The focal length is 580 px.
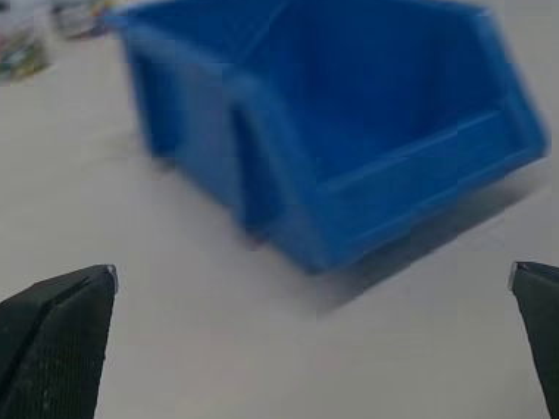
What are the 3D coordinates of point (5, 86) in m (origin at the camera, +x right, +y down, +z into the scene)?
(-0.237, -0.107, 0.498)

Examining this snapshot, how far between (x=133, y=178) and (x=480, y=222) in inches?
7.41

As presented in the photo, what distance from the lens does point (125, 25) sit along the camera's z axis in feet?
0.97

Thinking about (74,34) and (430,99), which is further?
(74,34)

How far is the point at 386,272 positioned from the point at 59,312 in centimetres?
18.7

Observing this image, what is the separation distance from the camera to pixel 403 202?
22.8 centimetres

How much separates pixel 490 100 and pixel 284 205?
0.11m

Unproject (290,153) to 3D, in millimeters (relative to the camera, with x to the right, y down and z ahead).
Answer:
(4, -20, 208)

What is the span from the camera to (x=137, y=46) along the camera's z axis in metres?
0.29

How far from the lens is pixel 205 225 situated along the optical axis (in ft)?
0.93

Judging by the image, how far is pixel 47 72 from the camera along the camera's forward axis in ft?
1.68

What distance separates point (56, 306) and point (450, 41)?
0.24 m

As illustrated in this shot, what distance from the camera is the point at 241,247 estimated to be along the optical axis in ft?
0.87

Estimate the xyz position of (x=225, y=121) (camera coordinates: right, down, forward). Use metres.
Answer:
(-0.021, -0.035, 0.230)

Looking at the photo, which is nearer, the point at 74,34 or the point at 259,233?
the point at 259,233

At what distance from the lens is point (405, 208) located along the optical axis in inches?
9.02

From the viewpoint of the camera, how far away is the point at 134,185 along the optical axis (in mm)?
324

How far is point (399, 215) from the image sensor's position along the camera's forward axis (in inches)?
9.00

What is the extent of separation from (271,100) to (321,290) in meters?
0.08
